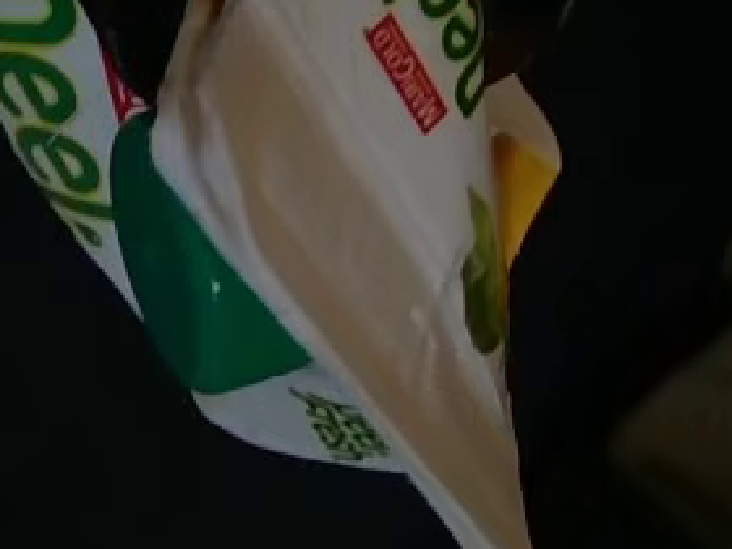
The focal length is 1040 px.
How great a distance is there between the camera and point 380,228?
8.7cm

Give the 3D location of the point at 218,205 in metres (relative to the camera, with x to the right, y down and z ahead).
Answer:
(-0.011, -0.005, 0.078)

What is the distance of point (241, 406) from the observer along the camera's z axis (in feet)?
0.378

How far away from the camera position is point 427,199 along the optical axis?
0.091m

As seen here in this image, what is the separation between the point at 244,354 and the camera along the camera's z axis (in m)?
0.109

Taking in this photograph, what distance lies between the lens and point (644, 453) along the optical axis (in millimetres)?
800

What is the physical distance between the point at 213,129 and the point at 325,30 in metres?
0.013

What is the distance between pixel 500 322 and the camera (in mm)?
100

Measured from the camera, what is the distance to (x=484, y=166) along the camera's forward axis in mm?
96

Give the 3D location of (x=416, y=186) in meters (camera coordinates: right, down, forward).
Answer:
(0.004, -0.007, 0.089)

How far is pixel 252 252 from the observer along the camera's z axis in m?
0.080

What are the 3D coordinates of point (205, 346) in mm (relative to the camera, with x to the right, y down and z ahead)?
(-17, 8, 110)

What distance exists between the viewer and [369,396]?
3.50 inches
